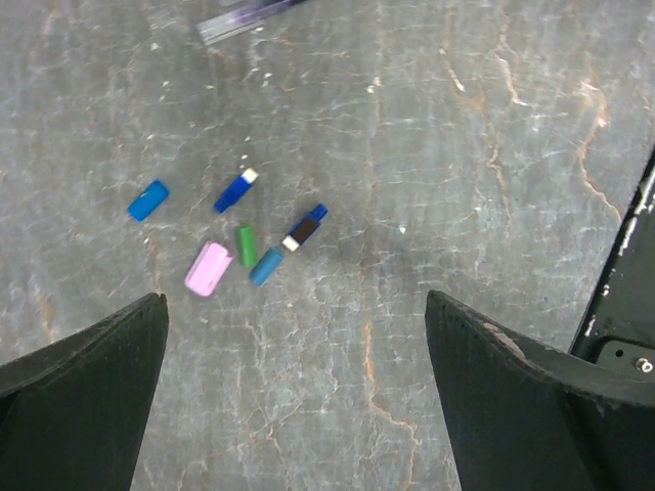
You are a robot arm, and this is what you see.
I need to know which of pixel [498, 372] and pixel [221, 136] is farther from the camera. -> pixel [221, 136]
Find the real distance, not the image one, between pixel [172, 24] and pixel [487, 203]. Measure in metres. Just the number. -> 0.265
Give me the range from the camera to pixel [588, 162]. Measure in metres. Just the number. -> 0.337
I'd like the distance from the camera to pixel [172, 24]. Measure in metres. Just the number. -> 0.306
Work out how far pixel [175, 236] is from pixel [221, 136]. Measure in metres. Just the number. -> 0.086
Would you say pixel [487, 203] sits under 0.21 metres away from the camera? -> No
